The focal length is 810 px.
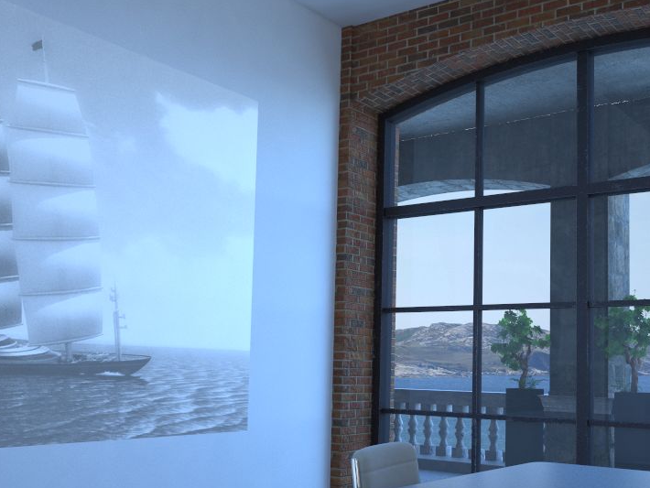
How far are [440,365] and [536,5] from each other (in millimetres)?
2766

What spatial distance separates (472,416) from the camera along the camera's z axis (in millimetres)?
6070

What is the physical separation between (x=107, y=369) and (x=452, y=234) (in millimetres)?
2942

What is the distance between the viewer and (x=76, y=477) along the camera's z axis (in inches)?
181

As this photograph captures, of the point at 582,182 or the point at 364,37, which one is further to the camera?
the point at 364,37

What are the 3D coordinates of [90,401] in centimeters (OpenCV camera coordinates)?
(-135, 91, 470)

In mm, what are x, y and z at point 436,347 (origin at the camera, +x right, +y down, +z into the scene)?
(889, 826, 6409)

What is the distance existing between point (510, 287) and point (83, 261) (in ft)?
10.1

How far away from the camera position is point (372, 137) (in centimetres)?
690

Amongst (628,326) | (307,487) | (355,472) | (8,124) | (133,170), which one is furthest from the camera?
(307,487)

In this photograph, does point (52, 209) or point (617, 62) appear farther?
point (617, 62)

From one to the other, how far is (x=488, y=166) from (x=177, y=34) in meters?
2.51

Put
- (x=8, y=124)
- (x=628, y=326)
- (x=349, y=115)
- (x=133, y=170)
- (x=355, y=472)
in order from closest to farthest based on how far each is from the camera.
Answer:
(x=355, y=472) → (x=8, y=124) → (x=133, y=170) → (x=628, y=326) → (x=349, y=115)

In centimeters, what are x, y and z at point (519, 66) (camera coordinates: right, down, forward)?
(148, -134, 619)

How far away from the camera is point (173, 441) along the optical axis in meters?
5.13

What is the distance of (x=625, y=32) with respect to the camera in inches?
224

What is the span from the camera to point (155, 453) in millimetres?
5018

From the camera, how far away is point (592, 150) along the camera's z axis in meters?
5.81

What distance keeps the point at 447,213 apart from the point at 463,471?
2.04 m

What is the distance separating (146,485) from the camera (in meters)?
4.95

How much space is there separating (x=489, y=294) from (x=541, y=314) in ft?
1.52

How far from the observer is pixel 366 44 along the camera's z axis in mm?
6699
